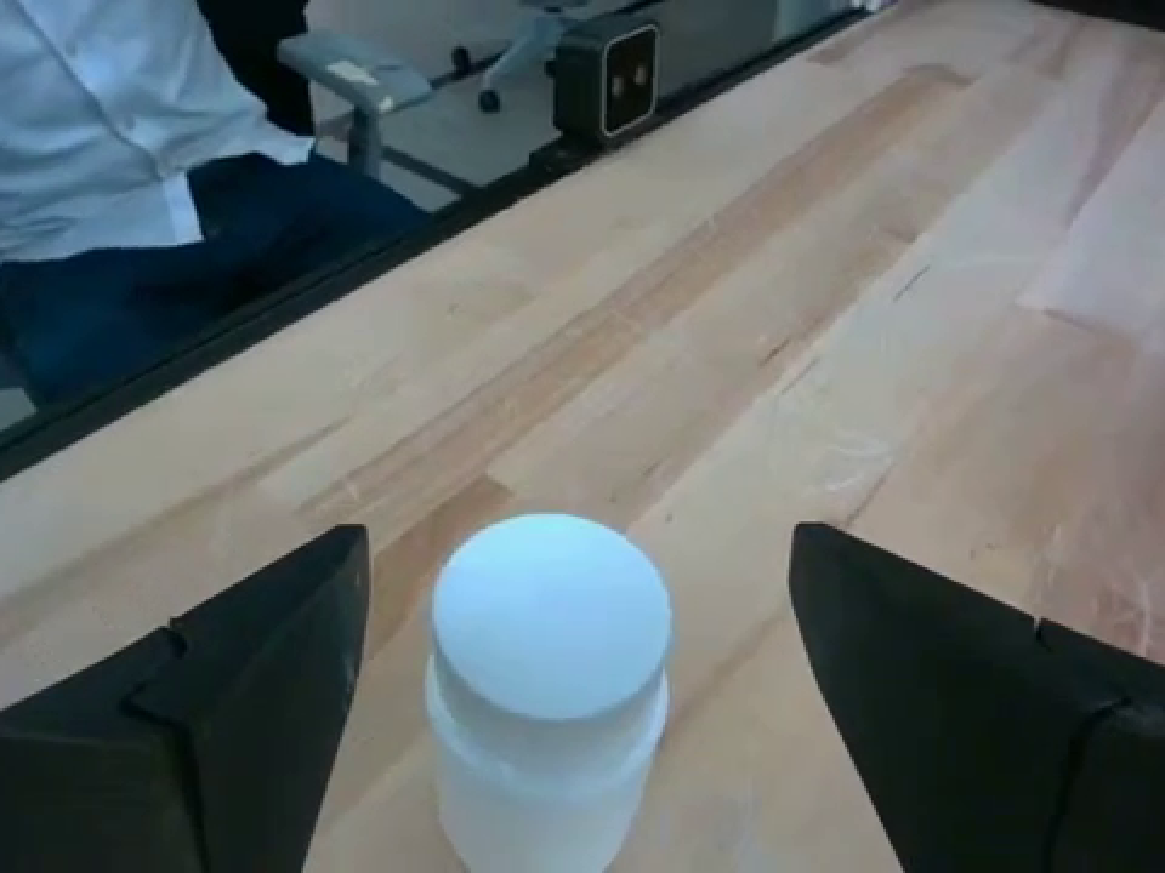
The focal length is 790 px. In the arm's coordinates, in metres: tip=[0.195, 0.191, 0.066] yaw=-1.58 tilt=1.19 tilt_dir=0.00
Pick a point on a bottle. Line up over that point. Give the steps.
Bottle: pixel (547, 682)
Going straight down, the gripper lands at: (597, 600)
Error right in the image ≈ -0.007 m
Error up in the image ≈ -0.013 m
Image right, in the arm's axes = (cos(yaw), sin(yaw)) = (cos(-1.58), sin(-1.58)) = (-0.009, -1.000)
Image up, in the arm's axes = (-sin(yaw), cos(yaw)) = (1.000, -0.009)
Move = error right · image right + error up · image up = -0.007 · (-0.009, -1.000) + (-0.013) · (1.000, -0.009) = (-0.013, 0.007) m
New position = tip + move = (0.195, 0.191) + (-0.013, 0.007) = (0.182, 0.198) m
Length of the move = √((-0.013)² + 0.007²) = 0.015 m
Lined up before the move (within 0.02 m)? 0.015 < 0.02, so yes
